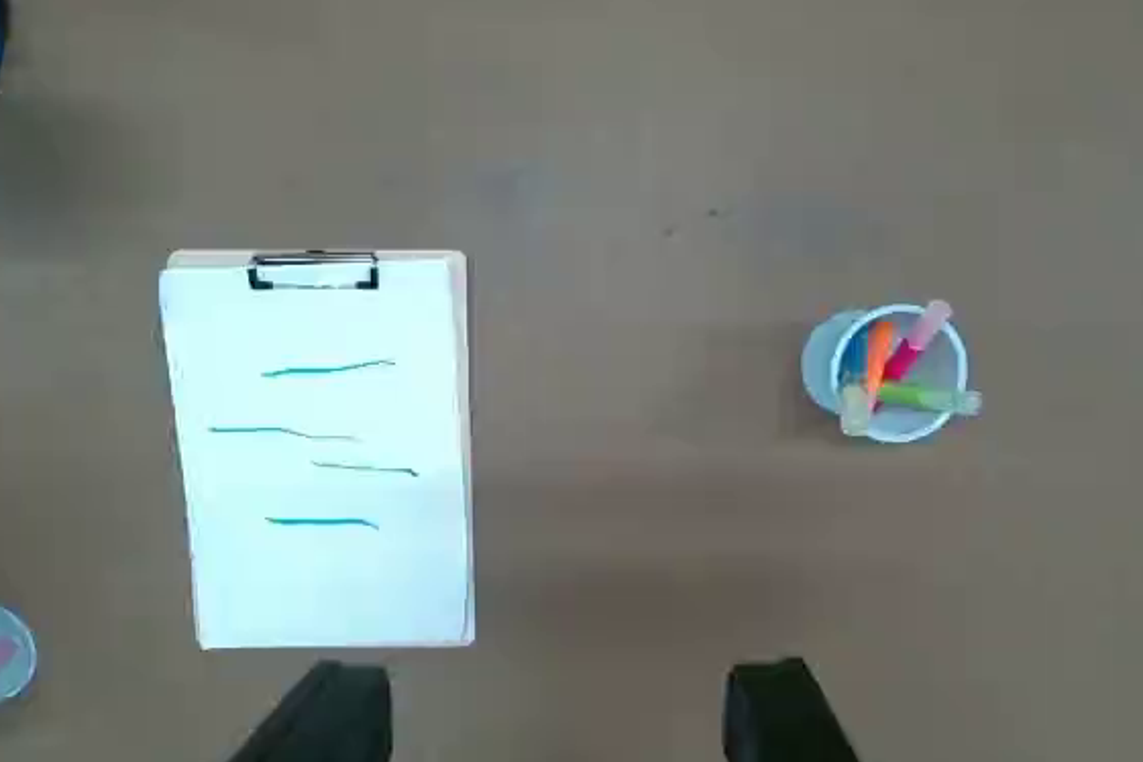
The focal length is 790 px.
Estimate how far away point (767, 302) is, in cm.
59.7
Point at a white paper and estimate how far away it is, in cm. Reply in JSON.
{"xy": [324, 479], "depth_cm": 60.6}
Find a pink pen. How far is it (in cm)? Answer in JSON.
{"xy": [936, 316], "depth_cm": 50.6}
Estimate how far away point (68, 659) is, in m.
0.62
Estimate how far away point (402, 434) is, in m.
0.60
